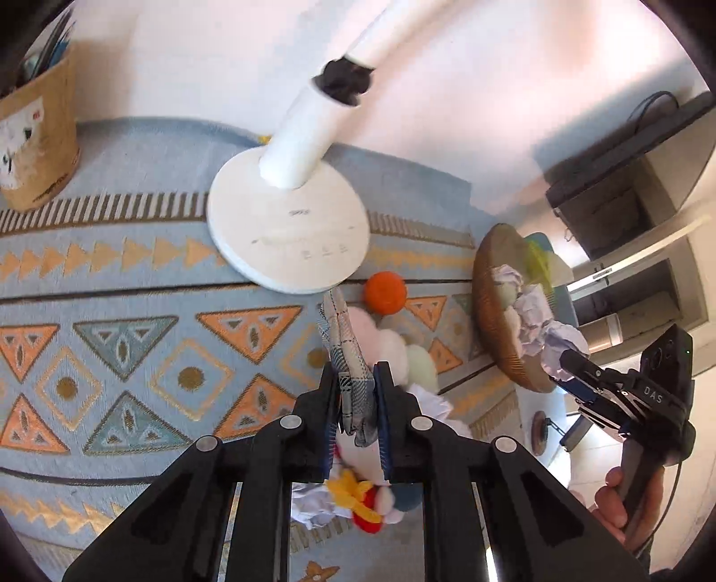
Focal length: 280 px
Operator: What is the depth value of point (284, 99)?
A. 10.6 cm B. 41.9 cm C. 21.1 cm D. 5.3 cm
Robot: C
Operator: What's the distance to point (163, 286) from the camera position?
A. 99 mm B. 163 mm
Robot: B
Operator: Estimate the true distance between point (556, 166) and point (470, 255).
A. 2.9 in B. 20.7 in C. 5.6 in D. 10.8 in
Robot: D
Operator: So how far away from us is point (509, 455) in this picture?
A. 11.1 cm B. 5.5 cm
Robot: B
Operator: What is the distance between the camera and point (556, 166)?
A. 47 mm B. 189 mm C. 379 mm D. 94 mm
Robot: C
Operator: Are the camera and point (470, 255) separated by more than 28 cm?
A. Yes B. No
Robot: A
